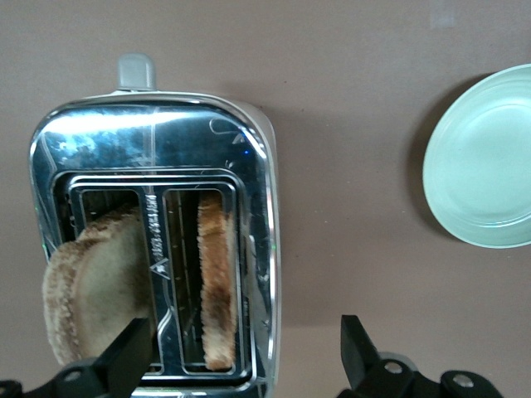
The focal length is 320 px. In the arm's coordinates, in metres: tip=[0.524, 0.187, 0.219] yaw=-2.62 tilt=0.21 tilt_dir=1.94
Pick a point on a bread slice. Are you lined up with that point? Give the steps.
Bread slice: pixel (214, 225)
Spot straight below the gripper: (254, 275)
Offset right in the picture ≈ -0.024 m
Offset up in the picture ≈ 0.037 m
Picture right, in the arm's axes = (cos(yaw), sin(yaw)) = (cos(-2.62), sin(-2.62)) = (-0.867, -0.498)
Picture up, in the arm's axes = (-sin(yaw), cos(yaw)) = (0.498, -0.867)
Move = offset right × picture right + offset up × picture up = -0.024 × (-0.867, -0.498) + 0.037 × (0.498, -0.867) = (0.039, -0.020) m
Target = tip + move = (0.524, 0.187) + (0.039, -0.020) = (0.563, 0.167) m
Length of the move = √(0.039² + (-0.020)²) = 0.044 m
Lined up (within 0.02 m)? 0.044 ≥ 0.02, so no
